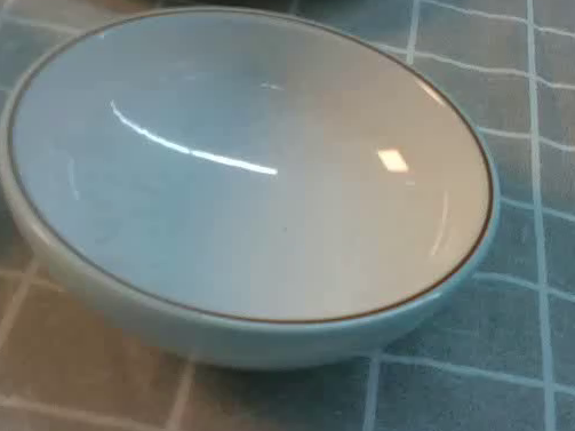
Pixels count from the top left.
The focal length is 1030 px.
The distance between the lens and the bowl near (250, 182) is 0.318 m.
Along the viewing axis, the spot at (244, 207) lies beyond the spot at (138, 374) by 0.049 m.
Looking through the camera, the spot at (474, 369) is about 0.286 m away.
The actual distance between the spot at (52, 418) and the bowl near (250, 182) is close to 0.098 m.
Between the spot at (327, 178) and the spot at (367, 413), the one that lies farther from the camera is the spot at (327, 178).
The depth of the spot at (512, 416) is 0.276 m.
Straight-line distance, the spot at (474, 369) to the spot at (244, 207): 0.086 m.
